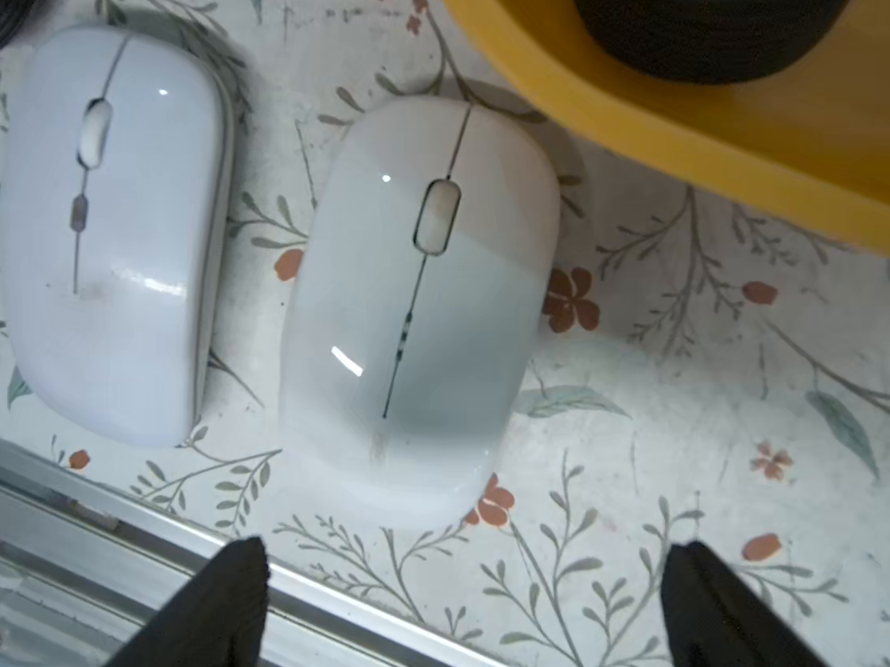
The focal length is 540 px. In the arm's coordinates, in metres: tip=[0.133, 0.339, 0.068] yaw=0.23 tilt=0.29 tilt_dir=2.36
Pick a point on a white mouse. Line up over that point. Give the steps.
White mouse: at (118, 149)
Going straight down, the gripper lands at: (498, 452)
Gap right in the image ≈ -0.095 m
Gap up in the image ≈ 0.066 m
Image right, in the arm's axes = (cos(yaw), sin(yaw)) = (cos(0.23), sin(0.23)) = (0.974, 0.228)
Image up, in the arm's axes = (-sin(yaw), cos(yaw)) = (-0.228, 0.974)
Move = gap right * image right + gap up * image up = -0.095 * (0.974, 0.228) + 0.066 * (-0.228, 0.974) = (-0.108, 0.043) m
Goal = tip + move = (0.133, 0.339) + (-0.108, 0.043) = (0.025, 0.382) m
Length of the move = sqrt((-0.108)^2 + 0.043^2) = 0.116 m
Lined up before the move (within 0.02 m)? 0.116 >= 0.02, so no
